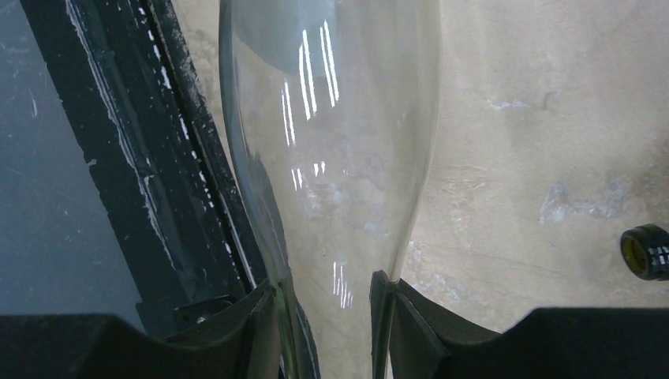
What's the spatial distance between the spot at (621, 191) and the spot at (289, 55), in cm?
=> 25.9 centimeters
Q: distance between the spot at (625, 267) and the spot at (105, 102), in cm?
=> 45.1 centimeters
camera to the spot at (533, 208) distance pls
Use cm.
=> 26.0 centimeters
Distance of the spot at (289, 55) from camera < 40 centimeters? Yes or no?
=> yes
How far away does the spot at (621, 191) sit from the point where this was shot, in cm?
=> 24.6 centimeters
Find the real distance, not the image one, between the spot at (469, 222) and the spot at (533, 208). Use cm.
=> 4.8 centimeters
